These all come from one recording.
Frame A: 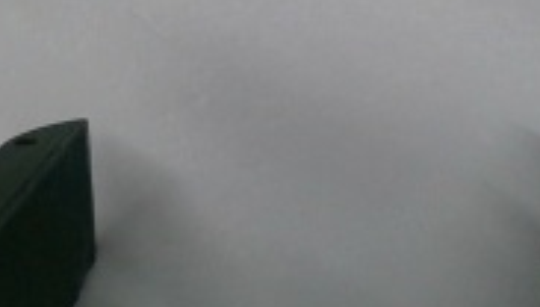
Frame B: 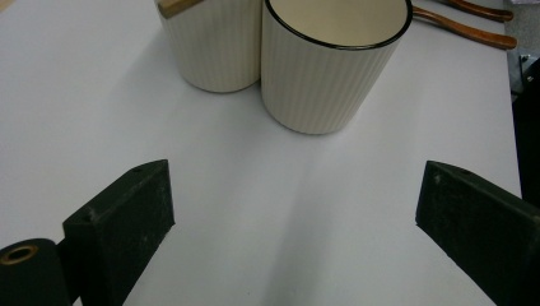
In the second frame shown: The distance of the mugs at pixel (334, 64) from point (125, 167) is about 16.8 cm.
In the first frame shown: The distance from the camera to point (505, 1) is 12.7 cm.
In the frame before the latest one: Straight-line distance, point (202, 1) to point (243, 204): 4.4 cm.
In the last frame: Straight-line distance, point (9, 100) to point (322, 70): 26.0 cm.
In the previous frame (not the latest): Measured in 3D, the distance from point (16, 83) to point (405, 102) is 7.1 cm.
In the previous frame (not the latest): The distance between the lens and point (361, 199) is 10.8 cm.
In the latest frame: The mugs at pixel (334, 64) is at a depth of 15.4 cm.
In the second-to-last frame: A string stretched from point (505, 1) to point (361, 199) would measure 5.3 cm.
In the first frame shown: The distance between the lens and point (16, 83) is 11.7 cm.
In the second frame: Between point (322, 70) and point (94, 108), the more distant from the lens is point (94, 108).
